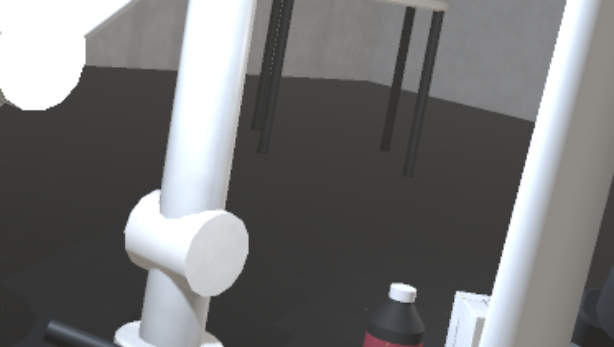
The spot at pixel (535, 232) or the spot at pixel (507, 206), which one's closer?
The spot at pixel (535, 232)
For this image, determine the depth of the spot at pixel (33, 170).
Approx. 228 centimeters
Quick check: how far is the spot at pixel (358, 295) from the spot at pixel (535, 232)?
Approx. 105 centimeters
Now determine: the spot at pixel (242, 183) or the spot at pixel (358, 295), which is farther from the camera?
The spot at pixel (242, 183)
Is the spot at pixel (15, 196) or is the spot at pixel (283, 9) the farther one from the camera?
The spot at pixel (283, 9)
